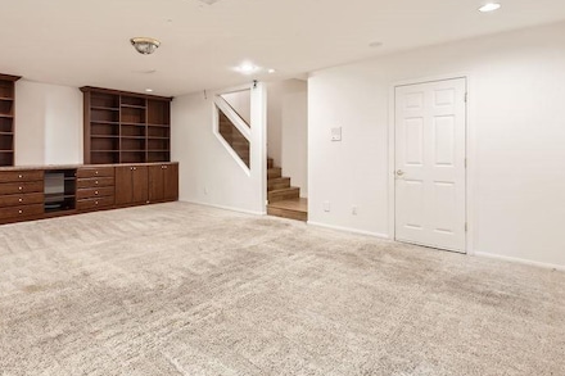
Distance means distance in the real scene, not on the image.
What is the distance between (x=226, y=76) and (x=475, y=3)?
3705 millimetres

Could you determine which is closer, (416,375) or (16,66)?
(416,375)

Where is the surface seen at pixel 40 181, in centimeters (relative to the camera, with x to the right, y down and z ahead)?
(-405, -10, 537)

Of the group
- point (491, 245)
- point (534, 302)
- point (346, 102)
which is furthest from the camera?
point (346, 102)

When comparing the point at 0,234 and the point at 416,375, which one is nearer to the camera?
the point at 416,375

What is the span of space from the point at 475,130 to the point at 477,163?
0.37 m

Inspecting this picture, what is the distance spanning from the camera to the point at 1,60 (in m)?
4.26

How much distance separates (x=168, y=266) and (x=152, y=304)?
86cm

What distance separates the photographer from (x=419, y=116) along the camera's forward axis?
454 centimetres

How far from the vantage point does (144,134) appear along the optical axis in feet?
24.6

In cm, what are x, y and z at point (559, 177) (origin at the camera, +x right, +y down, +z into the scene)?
(264, -13, 383)

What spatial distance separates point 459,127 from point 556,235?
4.50ft

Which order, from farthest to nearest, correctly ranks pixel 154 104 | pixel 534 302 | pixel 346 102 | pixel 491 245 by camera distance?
pixel 154 104 → pixel 346 102 → pixel 491 245 → pixel 534 302

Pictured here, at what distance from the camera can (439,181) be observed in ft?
14.7

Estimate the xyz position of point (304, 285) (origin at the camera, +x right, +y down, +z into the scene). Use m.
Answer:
(0.17, 0.83, 3.18)

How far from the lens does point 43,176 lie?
5418mm

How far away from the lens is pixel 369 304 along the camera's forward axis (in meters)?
2.88

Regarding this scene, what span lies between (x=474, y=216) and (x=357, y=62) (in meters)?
2.41

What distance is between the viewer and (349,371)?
6.69 feet

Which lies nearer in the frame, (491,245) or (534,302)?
(534,302)

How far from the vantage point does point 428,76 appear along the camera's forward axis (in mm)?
4424

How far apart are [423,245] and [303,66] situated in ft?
9.45

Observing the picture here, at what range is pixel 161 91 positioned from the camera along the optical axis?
276 inches
